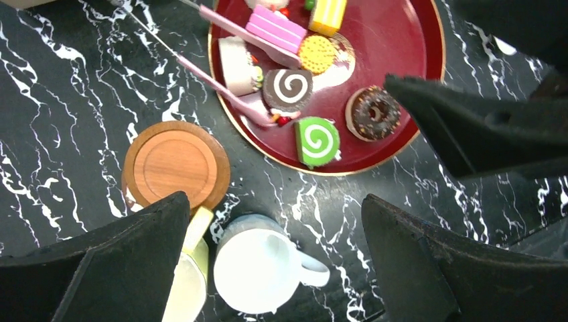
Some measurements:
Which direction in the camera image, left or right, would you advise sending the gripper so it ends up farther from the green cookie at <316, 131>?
left
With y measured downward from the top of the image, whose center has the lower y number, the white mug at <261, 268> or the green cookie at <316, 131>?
the green cookie
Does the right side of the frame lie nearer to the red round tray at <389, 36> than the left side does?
yes
